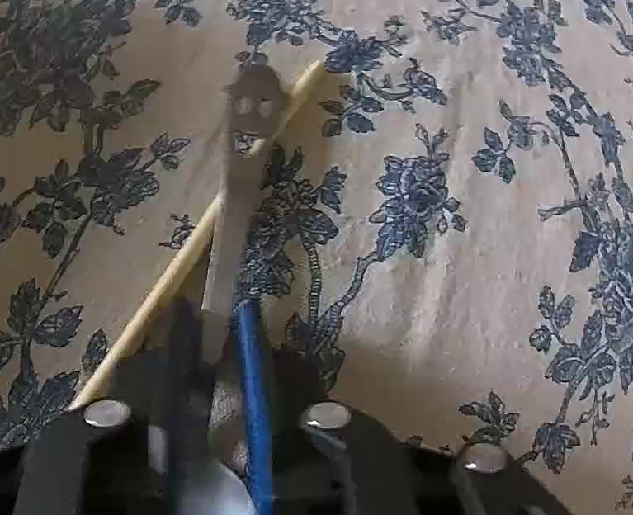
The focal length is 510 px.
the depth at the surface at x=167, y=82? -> 15.2 centimeters
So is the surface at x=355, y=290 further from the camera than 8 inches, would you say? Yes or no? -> no
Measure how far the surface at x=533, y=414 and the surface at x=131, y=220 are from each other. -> 13.1 centimeters
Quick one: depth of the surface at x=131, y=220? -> 13.5 centimeters
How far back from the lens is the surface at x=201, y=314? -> 12.5 centimeters
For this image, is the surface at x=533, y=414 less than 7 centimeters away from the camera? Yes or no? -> no
